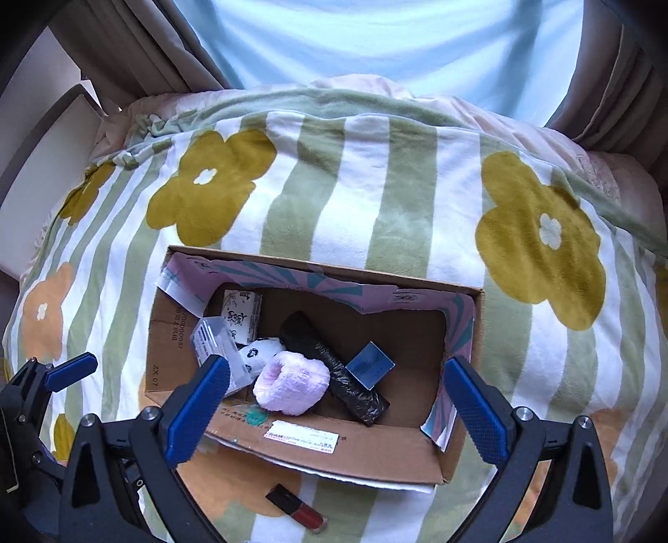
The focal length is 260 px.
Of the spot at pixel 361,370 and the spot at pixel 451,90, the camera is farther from the spot at pixel 451,90.
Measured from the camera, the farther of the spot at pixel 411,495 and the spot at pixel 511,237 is the spot at pixel 511,237.
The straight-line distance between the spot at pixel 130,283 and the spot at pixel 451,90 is 88 centimetres.
